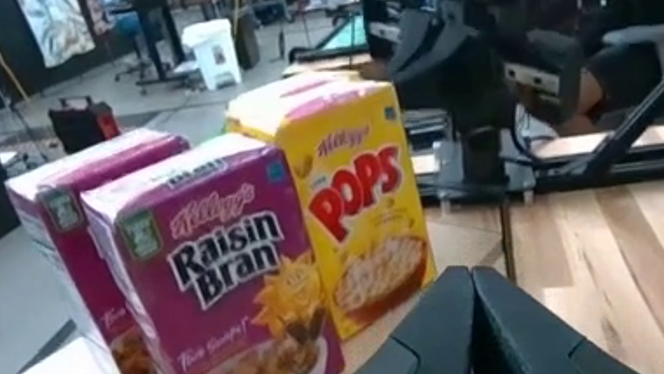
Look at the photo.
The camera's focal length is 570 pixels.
Input: Find out if the magenta Raisin Bran box at (219,287) is farther than 60 cm from the camera
Yes or no?
Output: No.
Input: In this picture, how far from the camera is the surface at (74,121) in cm?
Output: About 398.8 cm.
Input: I want to know how far the surface at (493,187) is from the camera. Answer in cm.
Output: About 70.8 cm.
Input: Now find how far the surface at (493,187) is from the magenta Raisin Bran box at (219,287). Answer in cm.
Output: About 53.5 cm.
